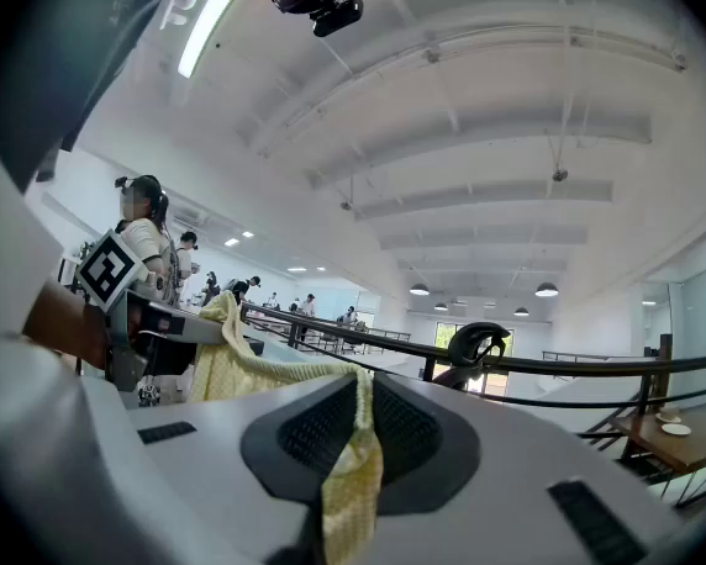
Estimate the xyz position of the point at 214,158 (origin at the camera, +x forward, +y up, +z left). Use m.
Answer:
(2.391, 2.040, 2.338)

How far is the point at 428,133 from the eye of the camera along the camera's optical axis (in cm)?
216.9

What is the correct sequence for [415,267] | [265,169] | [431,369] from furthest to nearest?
[415,267] > [265,169] > [431,369]

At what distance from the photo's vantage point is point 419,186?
11.256ft

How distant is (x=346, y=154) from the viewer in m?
2.90

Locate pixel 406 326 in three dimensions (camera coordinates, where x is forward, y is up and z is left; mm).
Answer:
(7342, -1815, -2196)

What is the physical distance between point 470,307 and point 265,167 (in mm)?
7539

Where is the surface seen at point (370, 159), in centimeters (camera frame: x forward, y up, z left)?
(289.9, 214.6, -28.2)

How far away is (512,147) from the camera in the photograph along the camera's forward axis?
1839 mm

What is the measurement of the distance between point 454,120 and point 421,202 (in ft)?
6.83

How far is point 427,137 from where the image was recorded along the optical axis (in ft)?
7.36

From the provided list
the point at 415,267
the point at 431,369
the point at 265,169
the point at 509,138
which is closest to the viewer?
the point at 431,369

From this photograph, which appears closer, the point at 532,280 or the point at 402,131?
the point at 402,131

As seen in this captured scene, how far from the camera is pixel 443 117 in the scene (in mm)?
1846

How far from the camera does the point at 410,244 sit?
5379 millimetres

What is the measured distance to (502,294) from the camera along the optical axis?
18.573 ft

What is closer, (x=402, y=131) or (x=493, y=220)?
(x=402, y=131)

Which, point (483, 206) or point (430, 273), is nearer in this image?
point (483, 206)

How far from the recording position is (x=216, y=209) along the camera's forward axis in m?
2.69

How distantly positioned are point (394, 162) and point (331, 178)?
1.27 metres

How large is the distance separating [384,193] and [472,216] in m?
2.12

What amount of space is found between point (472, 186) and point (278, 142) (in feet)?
11.77

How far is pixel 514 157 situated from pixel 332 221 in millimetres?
3966
